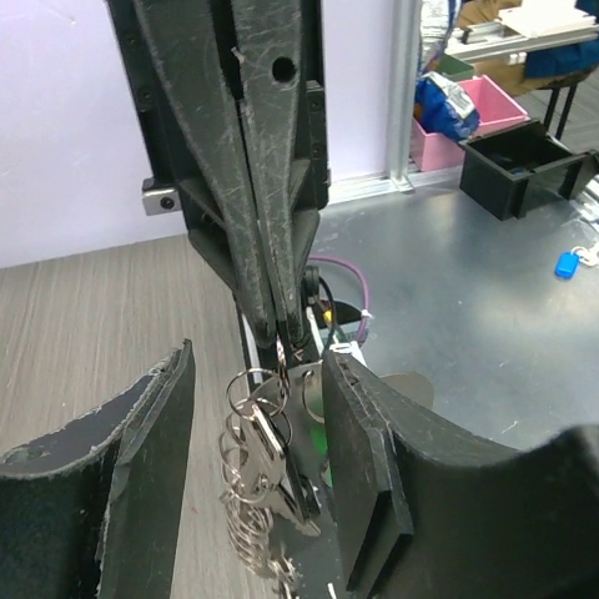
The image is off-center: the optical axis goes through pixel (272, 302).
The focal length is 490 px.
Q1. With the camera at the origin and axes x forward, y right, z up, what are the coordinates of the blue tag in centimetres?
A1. (62.4, 38.1, 5.2)

